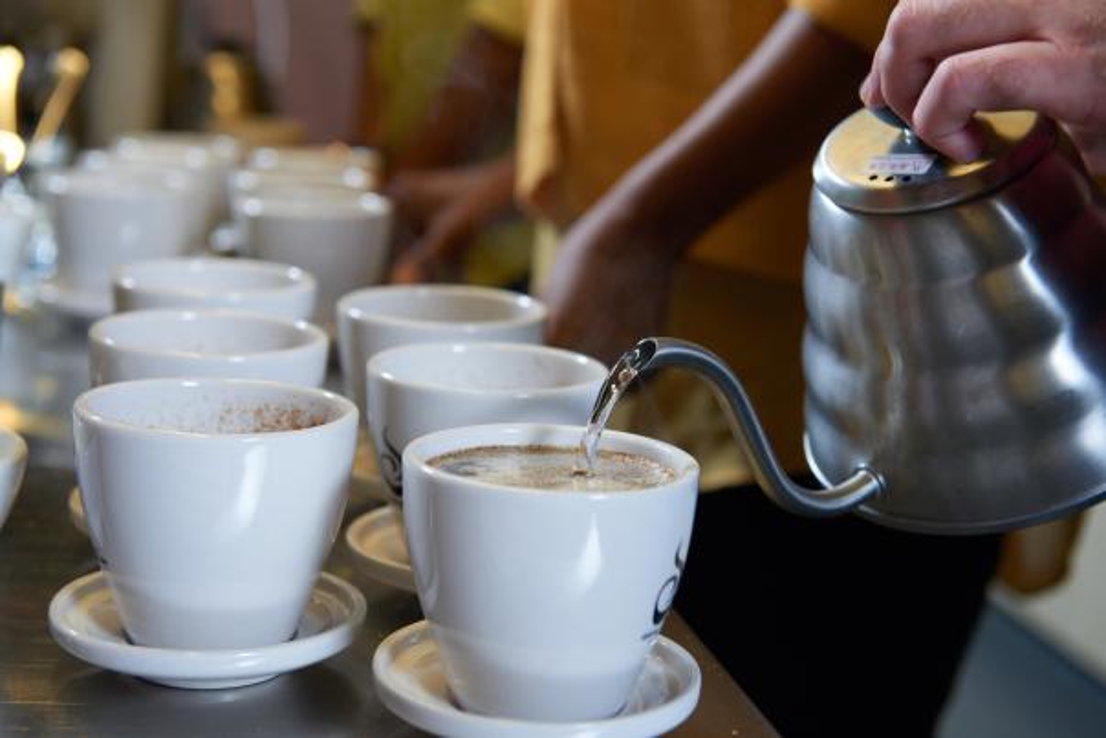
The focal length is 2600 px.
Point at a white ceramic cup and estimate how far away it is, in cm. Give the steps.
Pixel: (542, 575)
Endpoints: (414, 444), (638, 674)
Size in the image = sqrt((638 - 414)**2 + (674 - 444)**2) = 321 px
Real size ~ 10.5 cm
Depth = focal length * real size / size in the image = 2600 * 10.5 / 321 = 85.0 cm
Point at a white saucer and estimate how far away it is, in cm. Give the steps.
Pixel: (200, 667)
Endpoints: (54, 638), (350, 638)
Size in the image = 350 - 54 = 296 px
Real size ~ 10.1 cm
Depth = focal length * real size / size in the image = 2600 * 10.1 / 296 = 88.7 cm
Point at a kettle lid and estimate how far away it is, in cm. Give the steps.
Pixel: (918, 169)
Endpoints: (815, 174), (1051, 147)
Size in the image = sqrt((1051 - 815)**2 + (174 - 147)**2) = 238 px
Real size ~ 8.9 cm
Depth = focal length * real size / size in the image = 2600 * 8.9 / 238 = 97.2 cm
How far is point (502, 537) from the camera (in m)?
0.840
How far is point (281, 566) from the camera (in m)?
0.895
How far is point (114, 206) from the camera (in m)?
1.440
